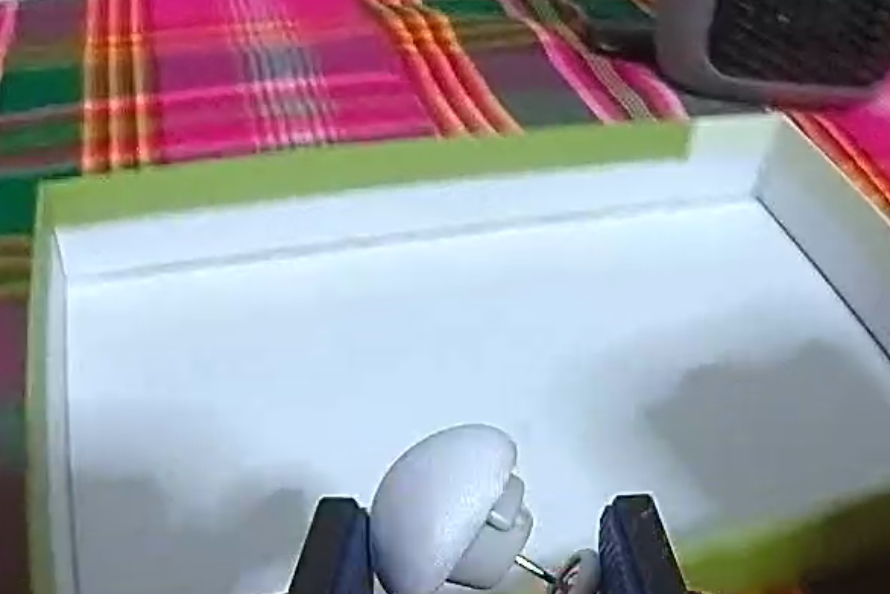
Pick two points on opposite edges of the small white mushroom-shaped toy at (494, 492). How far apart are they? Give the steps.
True size ≈ 2.1 cm
Edges: (477, 589), (505, 432)
Size in pixels = √((505 − 477)² + (589 − 432)²) = 159 px
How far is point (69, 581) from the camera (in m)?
0.176
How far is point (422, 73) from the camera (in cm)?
37.0
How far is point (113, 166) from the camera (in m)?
0.300
